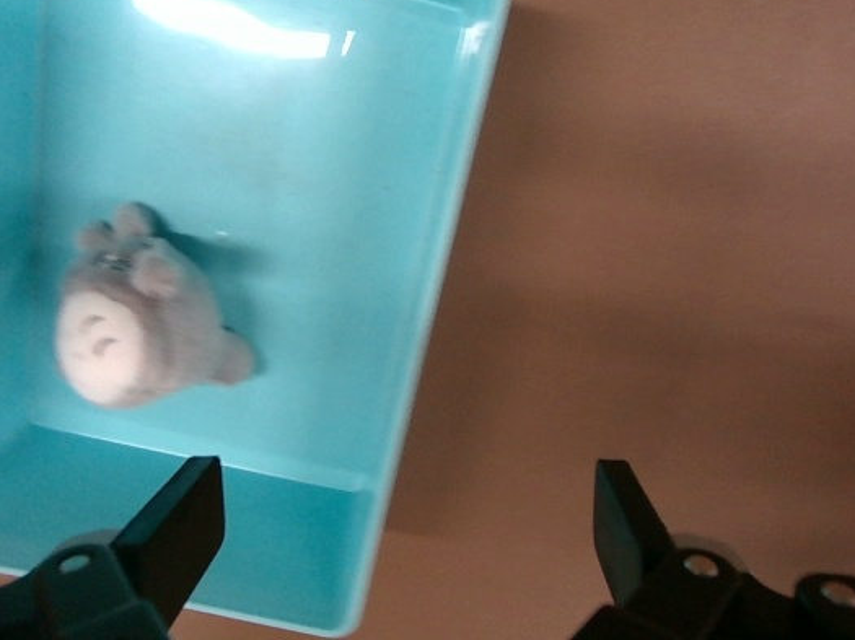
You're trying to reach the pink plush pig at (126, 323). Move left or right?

Confirmed: left.

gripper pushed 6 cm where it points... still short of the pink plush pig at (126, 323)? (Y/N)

Y

